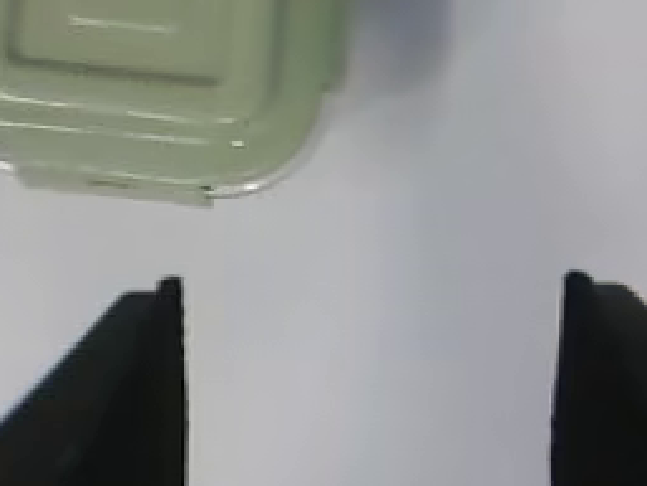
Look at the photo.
[request] If I drew a straight line from point (242, 127) to point (444, 132), how long would it be?
(A) 314 millimeters
(B) 80 millimeters
(C) 159 millimeters
(D) 40 millimeters
[reply] B
[request] What's the 3D distance point (222, 81) to point (263, 104)?
(A) 11 millimeters
(B) 49 millimeters
(C) 23 millimeters
(D) 101 millimeters
[reply] A
[request] is point (222, 81) further away than 130 millimeters from cam
(A) No
(B) Yes
[reply] B
[request] Tell me how far into the scene point (242, 127) sits, measured from the camera.
(A) 513 millimeters
(B) 300 millimeters
[reply] B
[request] What's the distance to point (456, 358) from the camera position?
(A) 77 millimeters
(B) 165 millimeters
(C) 354 millimeters
[reply] C
[request] If I'm looking through this camera, how far away is point (263, 104)?
(A) 1316 millimeters
(B) 629 millimeters
(C) 301 millimeters
(D) 144 millimeters
[reply] C
[request] distance from camera to point (547, 112)?
(A) 357 millimeters
(B) 561 millimeters
[reply] A
[request] Point (444, 132) — depth?
(A) 586 millimeters
(B) 219 millimeters
(C) 959 millimeters
(D) 358 millimeters
[reply] D
